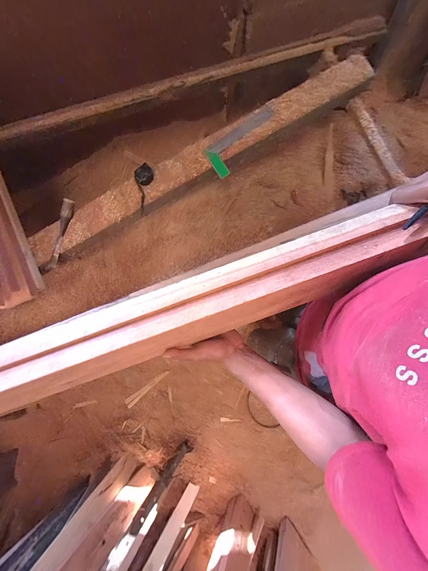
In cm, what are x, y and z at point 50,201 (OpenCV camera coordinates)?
(-99.7, -50.9, 133.7)

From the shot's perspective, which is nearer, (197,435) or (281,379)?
(281,379)

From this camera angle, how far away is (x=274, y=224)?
113.8 cm

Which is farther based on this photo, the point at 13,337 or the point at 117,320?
the point at 13,337

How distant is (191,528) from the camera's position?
42.64 inches

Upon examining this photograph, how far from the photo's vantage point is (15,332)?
106.3cm

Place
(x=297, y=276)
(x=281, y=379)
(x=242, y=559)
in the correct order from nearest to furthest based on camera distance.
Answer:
(x=297, y=276) < (x=281, y=379) < (x=242, y=559)

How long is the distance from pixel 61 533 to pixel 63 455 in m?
0.357

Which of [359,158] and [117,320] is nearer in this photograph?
[117,320]

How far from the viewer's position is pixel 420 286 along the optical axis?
0.233 metres

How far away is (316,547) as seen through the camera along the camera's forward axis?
1.163m

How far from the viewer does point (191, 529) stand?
108.2 centimetres

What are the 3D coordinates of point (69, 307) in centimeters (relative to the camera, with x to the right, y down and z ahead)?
(-68.7, 10.4, 104.6)

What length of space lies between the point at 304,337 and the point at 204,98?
4.588 feet

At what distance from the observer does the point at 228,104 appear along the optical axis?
128.2 centimetres

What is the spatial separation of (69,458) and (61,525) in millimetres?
288

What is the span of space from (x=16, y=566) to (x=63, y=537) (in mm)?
136

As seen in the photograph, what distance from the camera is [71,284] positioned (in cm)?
107.2

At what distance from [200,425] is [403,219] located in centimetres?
135.2

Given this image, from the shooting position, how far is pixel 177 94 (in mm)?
924

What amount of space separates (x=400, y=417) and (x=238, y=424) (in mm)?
1309

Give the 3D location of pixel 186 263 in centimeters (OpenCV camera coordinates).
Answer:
(-12.1, -9.8, 96.6)

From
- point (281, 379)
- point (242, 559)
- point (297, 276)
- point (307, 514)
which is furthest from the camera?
point (307, 514)
